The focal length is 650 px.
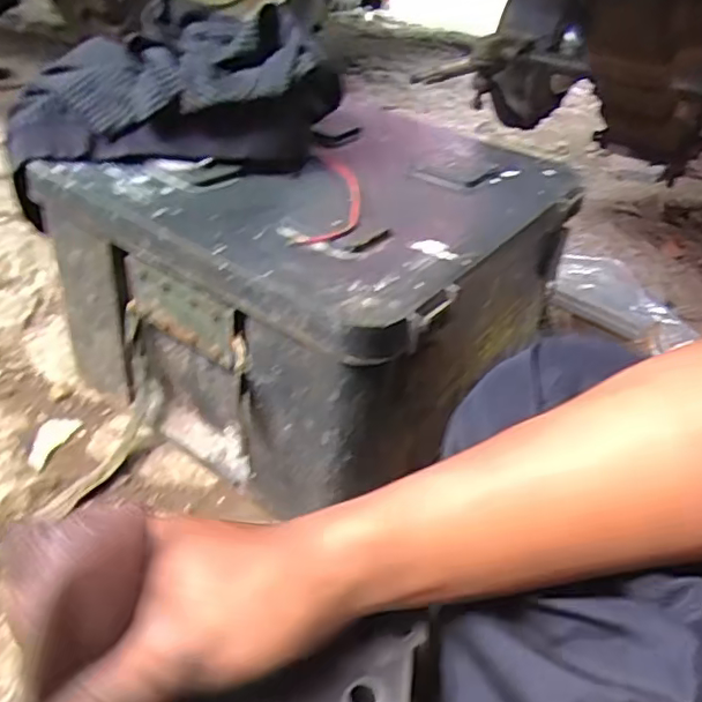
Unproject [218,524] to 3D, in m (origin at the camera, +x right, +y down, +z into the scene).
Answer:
(-0.054, 0.071, 0.263)

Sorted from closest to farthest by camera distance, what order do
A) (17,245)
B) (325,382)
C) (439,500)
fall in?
(439,500) < (325,382) < (17,245)

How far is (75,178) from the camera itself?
0.494 meters

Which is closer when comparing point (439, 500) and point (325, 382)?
point (439, 500)

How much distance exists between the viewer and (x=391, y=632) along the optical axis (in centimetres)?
28.9

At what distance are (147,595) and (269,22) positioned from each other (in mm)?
470

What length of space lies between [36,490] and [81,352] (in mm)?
134

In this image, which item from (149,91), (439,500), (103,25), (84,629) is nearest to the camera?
(84,629)

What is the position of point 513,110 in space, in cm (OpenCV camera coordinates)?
(24.2, -35.9, 96.6)

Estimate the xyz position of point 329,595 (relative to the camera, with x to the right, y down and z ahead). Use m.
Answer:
(-0.008, 0.094, 0.250)

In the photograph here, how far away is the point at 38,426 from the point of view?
60.3cm

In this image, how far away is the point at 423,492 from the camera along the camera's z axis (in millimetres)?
270

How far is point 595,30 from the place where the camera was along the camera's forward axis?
541 mm

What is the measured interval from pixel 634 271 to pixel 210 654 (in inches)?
37.30

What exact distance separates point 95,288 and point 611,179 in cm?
132.1

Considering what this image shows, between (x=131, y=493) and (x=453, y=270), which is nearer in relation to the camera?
(x=453, y=270)

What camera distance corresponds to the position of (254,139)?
53.6cm

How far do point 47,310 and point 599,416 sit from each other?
0.692 m

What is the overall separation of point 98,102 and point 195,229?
15.9 cm

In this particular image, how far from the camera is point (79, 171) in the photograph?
0.504 m

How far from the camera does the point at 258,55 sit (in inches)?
21.15

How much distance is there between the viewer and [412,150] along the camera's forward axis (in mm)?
628

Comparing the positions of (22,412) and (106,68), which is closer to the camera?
(106,68)
